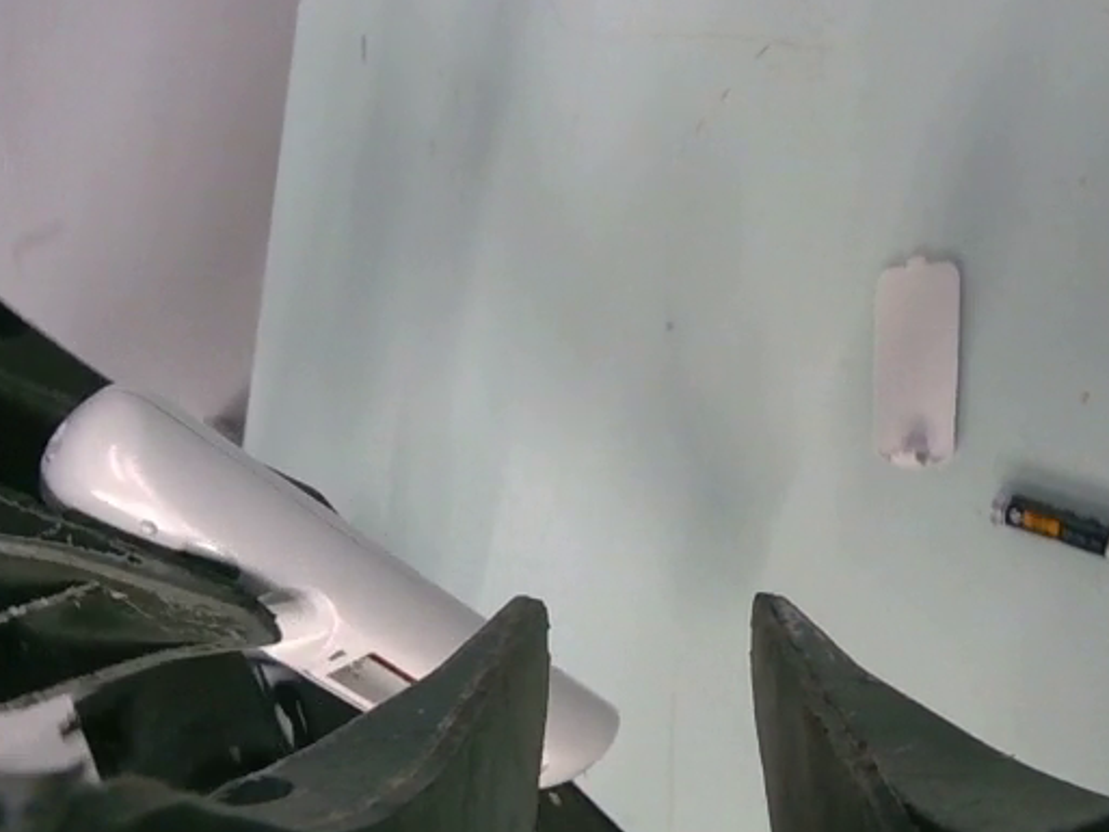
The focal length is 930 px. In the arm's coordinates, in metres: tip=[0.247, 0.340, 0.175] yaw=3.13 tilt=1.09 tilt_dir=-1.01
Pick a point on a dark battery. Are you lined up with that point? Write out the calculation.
Dark battery: pixel (1023, 513)
Spot straight below the gripper: (1059, 551)
Offset right in the picture ~ -0.007 m
Offset up in the picture ~ 0.010 m
Picture right, in the arm's axes = (cos(yaw), sin(yaw)) = (cos(3.13), sin(3.13)) = (-1.000, 0.012)
Picture up, in the arm's axes = (-sin(yaw), cos(yaw)) = (-0.012, -1.000)
Move = offset right * picture right + offset up * picture up = -0.007 * (-1.000, 0.012) + 0.010 * (-0.012, -1.000) = (0.007, -0.010) m
New position = tip + move = (0.247, 0.340) + (0.007, -0.010) = (0.254, 0.330) m
Distance to move = sqrt(0.007**2 + (-0.010)**2) = 0.012 m
Lined up (within 0.02 m)? 0.012 < 0.02, so yes
